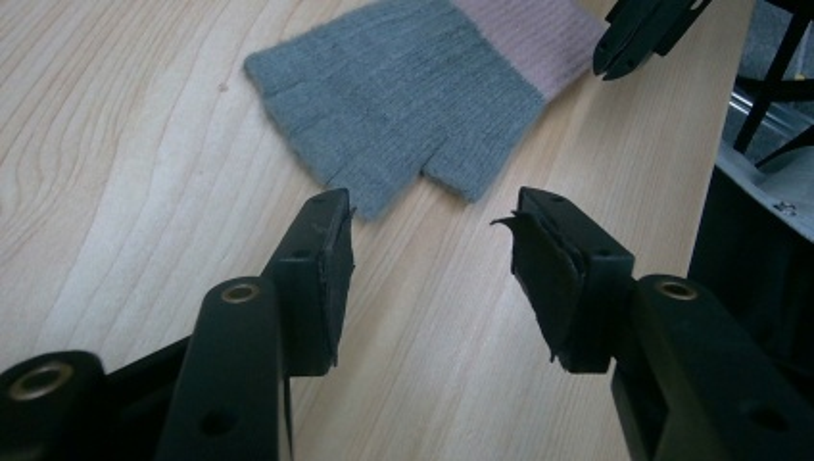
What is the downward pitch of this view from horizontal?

73°

